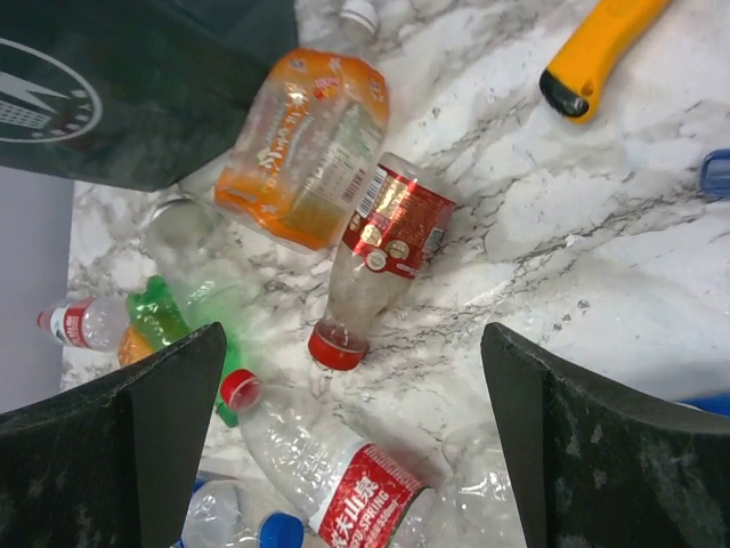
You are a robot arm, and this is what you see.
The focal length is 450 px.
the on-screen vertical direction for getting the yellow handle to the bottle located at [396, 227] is down
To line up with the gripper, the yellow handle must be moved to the left in this image.
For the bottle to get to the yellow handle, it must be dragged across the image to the right.
